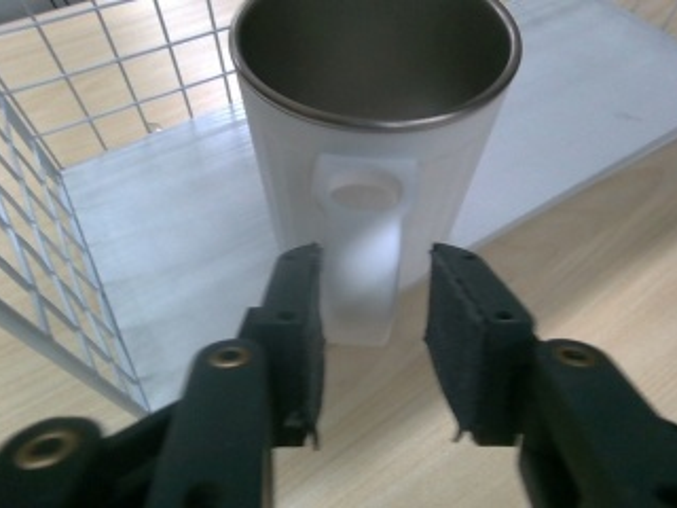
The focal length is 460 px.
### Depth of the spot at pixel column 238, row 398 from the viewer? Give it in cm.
6.2 cm

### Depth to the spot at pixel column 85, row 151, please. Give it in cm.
26.5 cm

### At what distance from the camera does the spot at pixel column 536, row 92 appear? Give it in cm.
28.3 cm

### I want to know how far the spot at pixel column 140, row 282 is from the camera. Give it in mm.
206 mm

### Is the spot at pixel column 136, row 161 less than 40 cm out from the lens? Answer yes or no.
yes

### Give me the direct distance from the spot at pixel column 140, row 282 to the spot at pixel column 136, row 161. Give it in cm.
7.7 cm

